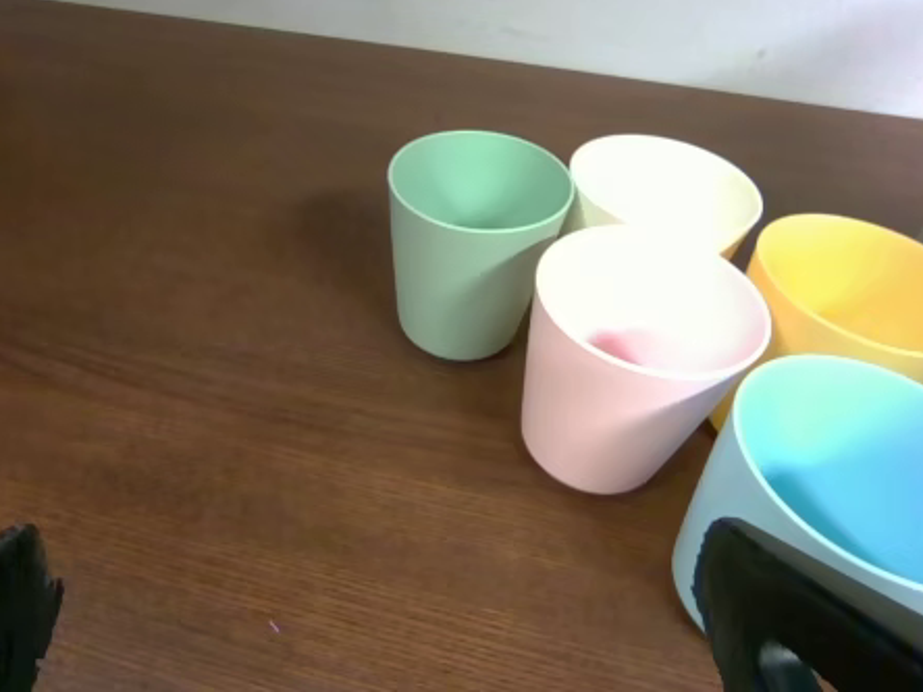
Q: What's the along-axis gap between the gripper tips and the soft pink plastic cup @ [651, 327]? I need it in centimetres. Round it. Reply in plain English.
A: In the pointing direction, the distance still to close between the jaws and the soft pink plastic cup @ [651, 327] is 17 centimetres.
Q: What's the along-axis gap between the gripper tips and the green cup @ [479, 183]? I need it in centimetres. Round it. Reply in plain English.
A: In the pointing direction, the distance still to close between the jaws and the green cup @ [479, 183] is 24 centimetres.
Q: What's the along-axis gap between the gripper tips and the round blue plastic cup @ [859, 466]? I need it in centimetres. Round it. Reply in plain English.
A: In the pointing direction, the distance still to close between the jaws and the round blue plastic cup @ [859, 466] is 11 centimetres.
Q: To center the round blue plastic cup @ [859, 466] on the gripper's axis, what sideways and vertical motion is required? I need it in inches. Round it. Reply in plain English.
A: In gripper coordinates, pointing the fingers straight at the round blue plastic cup @ [859, 466] calls for a shift of 6 inches to the right and 3 inches down.
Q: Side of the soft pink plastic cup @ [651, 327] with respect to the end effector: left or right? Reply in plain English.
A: To line up with the soft pink plastic cup @ [651, 327], the gripper must shift right.
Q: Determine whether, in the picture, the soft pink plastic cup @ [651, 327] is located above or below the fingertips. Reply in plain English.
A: The soft pink plastic cup @ [651, 327] appears above the fingertips in the picture.
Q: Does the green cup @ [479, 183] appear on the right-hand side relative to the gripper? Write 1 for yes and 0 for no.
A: 1
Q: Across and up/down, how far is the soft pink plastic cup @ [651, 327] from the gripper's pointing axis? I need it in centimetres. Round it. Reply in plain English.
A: The in-plane displacement from the gripper axis to the soft pink plastic cup @ [651, 327] amounts to 11 centimetres to the right and 5 centimetres down.
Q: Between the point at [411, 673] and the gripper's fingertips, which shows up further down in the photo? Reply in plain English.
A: The point at [411, 673] is further down in the photo.
